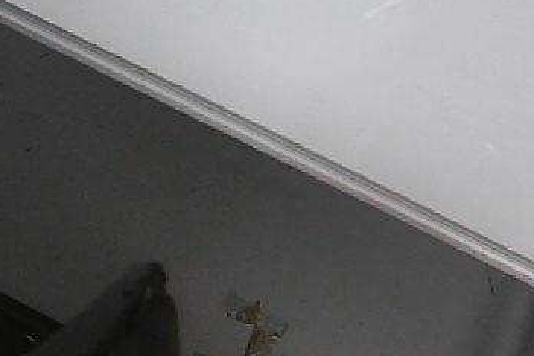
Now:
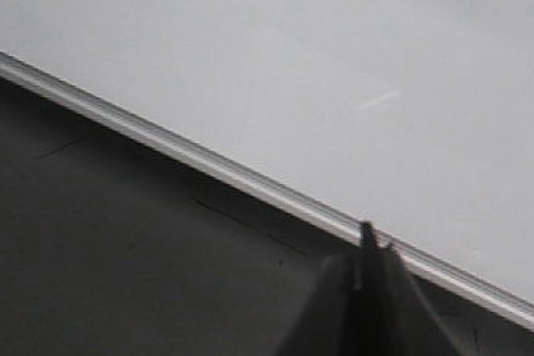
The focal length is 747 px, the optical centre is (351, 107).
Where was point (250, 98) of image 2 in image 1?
[244, 46]
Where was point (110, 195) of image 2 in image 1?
[115, 95]
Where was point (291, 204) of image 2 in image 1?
[290, 156]
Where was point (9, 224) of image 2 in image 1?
[15, 123]
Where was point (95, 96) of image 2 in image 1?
[77, 36]
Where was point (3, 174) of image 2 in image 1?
[6, 72]
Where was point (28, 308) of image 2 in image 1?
[38, 207]
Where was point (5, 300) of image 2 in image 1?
[15, 199]
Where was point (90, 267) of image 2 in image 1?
[98, 167]
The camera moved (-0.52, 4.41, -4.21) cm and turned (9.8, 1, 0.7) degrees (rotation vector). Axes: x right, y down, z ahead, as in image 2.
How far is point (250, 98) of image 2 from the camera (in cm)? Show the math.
Match in image 1: (244, 46)
Lens distortion: small
With the camera's turn undone = (244, 46) rotated by (-9.8, -1, -0.7) degrees = (231, 175)
Shift in y = 175 - 98 = 77 px
Pixels from centre = 175 - 107 = 68 px
Depth = (focal length * move down - pixels from centre * move ahead) / shift = (747 * 4.41 - 68 * (-4.21)) / 77 = (3294.27 - (-286.28)) / 77 = 3580.55 / 77 = 46.5 cm
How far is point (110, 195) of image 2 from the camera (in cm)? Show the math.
Match in image 1: (115, 95)
Lens distortion: small
With the camera's turn undone = (115, 95) rotated by (-9.8, -1, -0.7) degrees = (98, 227)
Shift in y = 227 - 195 = 32 px
Pixels from centre = 227 - 107 = 120 px
Depth = (focal length * move down - pixels from centre * move ahead) / shift = (747 * 4.41 - 120 * (-4.21)) / 32 = (3294.27 - (-505.2)) / 32 = 3799.47 / 32 = 118.7 cm
